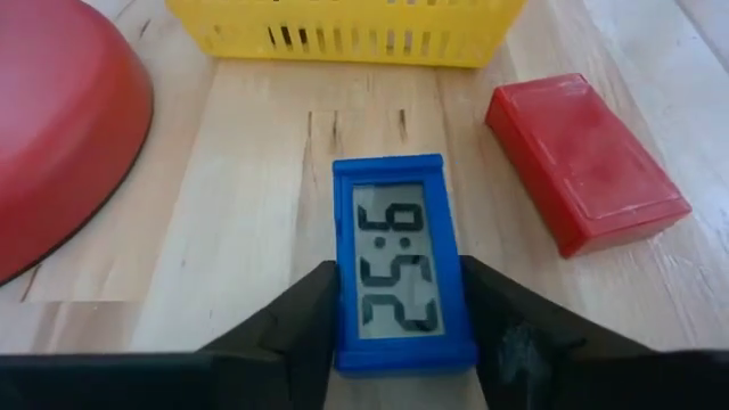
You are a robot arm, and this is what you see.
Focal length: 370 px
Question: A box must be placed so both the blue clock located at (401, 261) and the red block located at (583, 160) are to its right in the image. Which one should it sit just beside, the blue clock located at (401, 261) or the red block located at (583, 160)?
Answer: The blue clock.

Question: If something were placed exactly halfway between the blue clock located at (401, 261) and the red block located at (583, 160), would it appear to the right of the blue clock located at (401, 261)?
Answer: Yes.

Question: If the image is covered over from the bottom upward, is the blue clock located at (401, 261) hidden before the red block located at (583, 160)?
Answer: Yes.

